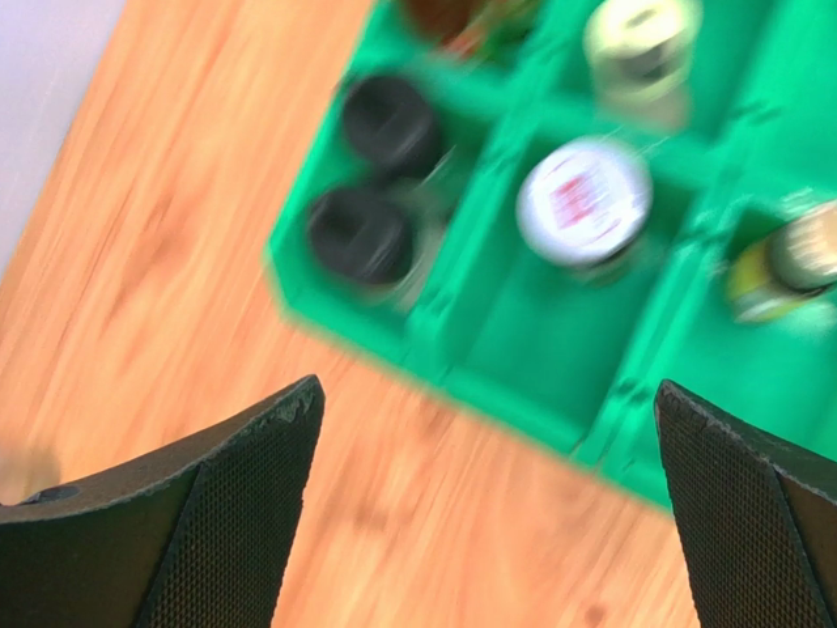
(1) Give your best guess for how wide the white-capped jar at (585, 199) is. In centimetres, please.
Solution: It measures about 6.4 centimetres.
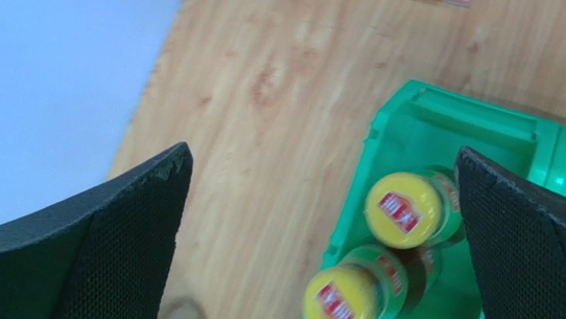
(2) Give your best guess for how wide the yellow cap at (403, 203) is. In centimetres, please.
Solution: It measures about 3.3 centimetres.
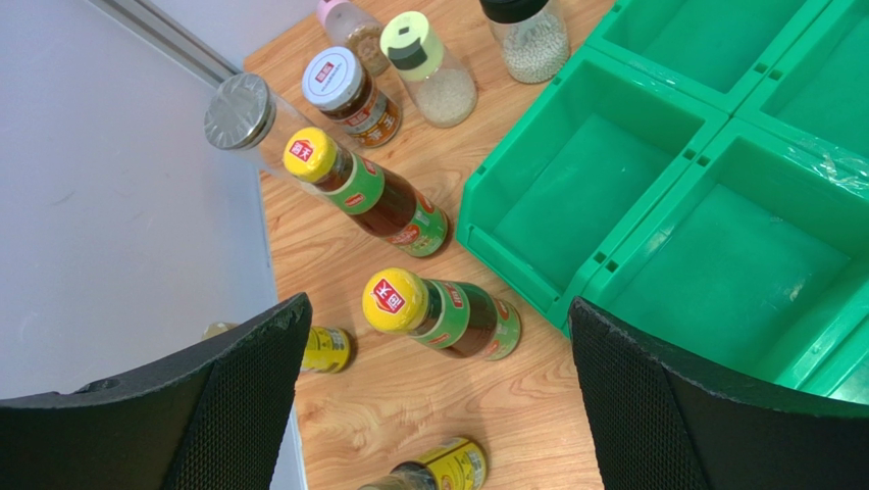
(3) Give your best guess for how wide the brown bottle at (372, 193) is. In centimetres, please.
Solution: It measures about 4.1 centimetres.
